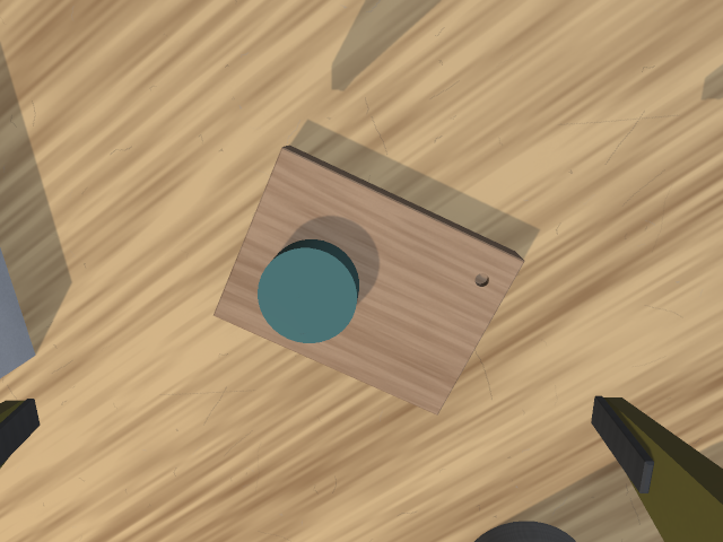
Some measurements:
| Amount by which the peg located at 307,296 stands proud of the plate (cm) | 1.4 |
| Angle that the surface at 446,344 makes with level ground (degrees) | 0 |
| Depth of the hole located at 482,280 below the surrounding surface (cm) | 0.4 |
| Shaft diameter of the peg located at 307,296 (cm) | 3.4 |
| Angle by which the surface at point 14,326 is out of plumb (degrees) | 0 |
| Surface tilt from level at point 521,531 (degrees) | 90 |
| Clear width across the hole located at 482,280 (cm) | 0.5 |
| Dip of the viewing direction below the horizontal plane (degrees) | 75 |
